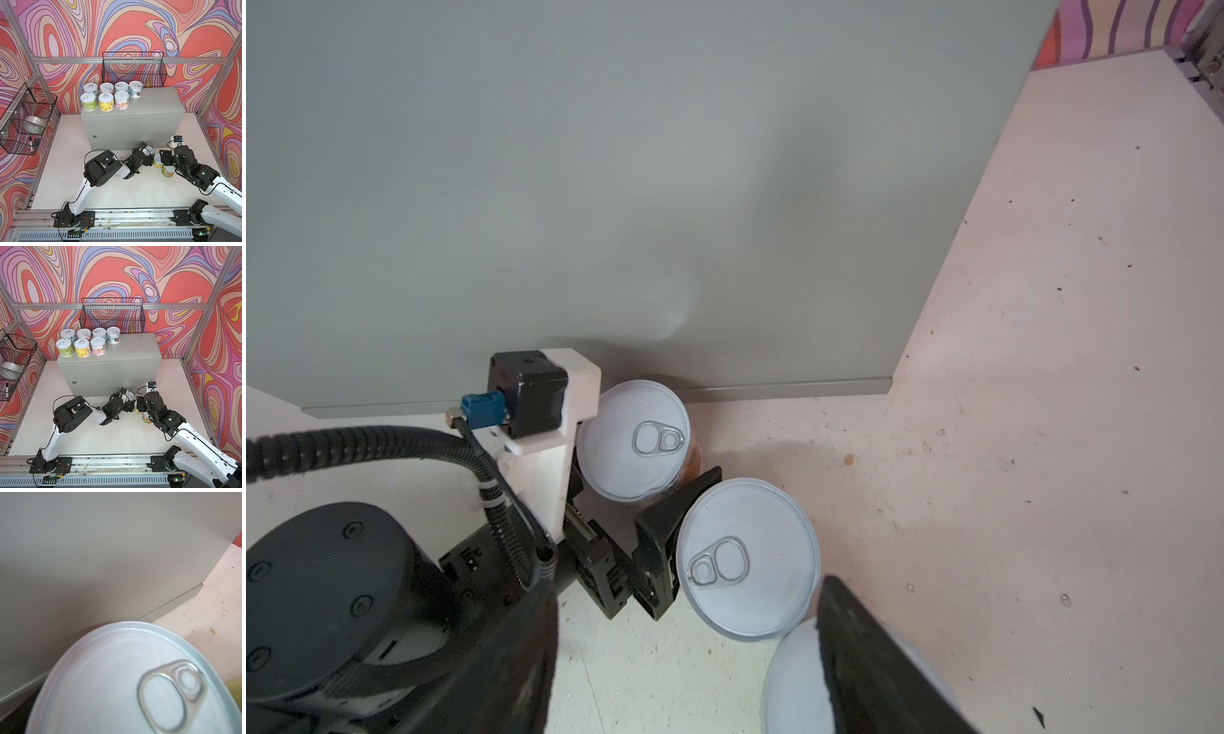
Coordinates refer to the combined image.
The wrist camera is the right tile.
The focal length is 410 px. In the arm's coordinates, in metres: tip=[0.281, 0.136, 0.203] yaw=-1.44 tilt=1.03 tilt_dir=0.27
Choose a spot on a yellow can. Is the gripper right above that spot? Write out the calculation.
Yellow can: at (746, 558)
Going straight down, the gripper lands at: (738, 615)
Offset right in the picture ≈ 0.005 m
Offset up in the picture ≈ 0.025 m
Picture right, in the arm's axes = (cos(yaw), sin(yaw)) = (cos(-1.44), sin(-1.44)) = (0.130, -0.991)
Picture up, in the arm's axes = (-sin(yaw), cos(yaw)) = (0.991, 0.130)
Move = offset right × picture right + offset up × picture up = 0.005 × (0.130, -0.991) + 0.025 × (0.991, 0.130) = (0.025, -0.002) m
Goal = tip + move = (0.281, 0.136) + (0.025, -0.002) = (0.306, 0.134) m
Distance to move = √(0.025² + (-0.002)²) = 0.025 m
Lined up (within 0.02 m)? 0.025 ≥ 0.02, so no
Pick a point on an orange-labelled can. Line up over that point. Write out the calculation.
Orange-labelled can: at (633, 438)
Going straight down, the gripper lands at: (738, 615)
Offset right in the picture ≈ -0.060 m
Offset up in the picture ≈ 0.094 m
Picture right, in the arm's axes = (cos(yaw), sin(yaw)) = (cos(-1.44), sin(-1.44)) = (0.130, -0.991)
Picture up, in the arm's axes = (-sin(yaw), cos(yaw)) = (0.991, 0.130)
Move = offset right × picture right + offset up × picture up = -0.060 × (0.130, -0.991) + 0.094 × (0.991, 0.130) = (0.085, 0.072) m
Goal = tip + move = (0.281, 0.136) + (0.085, 0.072) = (0.366, 0.208) m
Distance to move = √(0.085² + 0.072²) = 0.111 m
Lined up before moving (within 0.02 m)? 0.111 ≥ 0.02, so no
